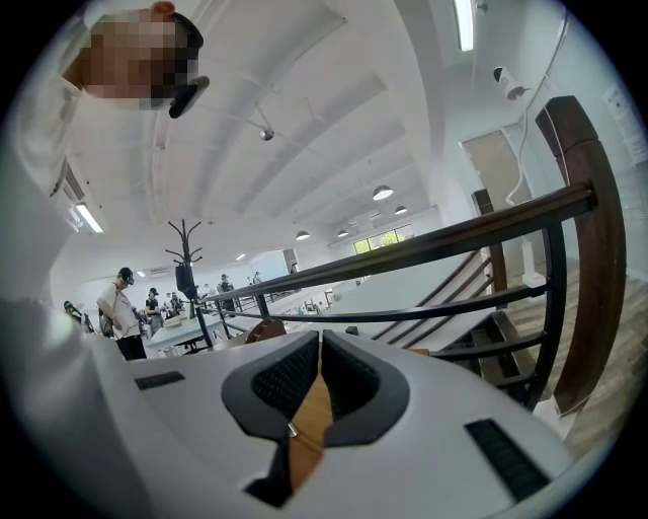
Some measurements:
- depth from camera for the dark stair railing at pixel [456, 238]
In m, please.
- 0.330 m.
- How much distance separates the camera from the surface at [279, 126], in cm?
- 236.5 cm.
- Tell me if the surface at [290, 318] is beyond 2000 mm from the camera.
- No.
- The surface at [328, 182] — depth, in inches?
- 183.3 in.
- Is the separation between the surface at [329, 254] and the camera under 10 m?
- Yes.
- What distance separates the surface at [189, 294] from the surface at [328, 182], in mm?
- 4724 mm.
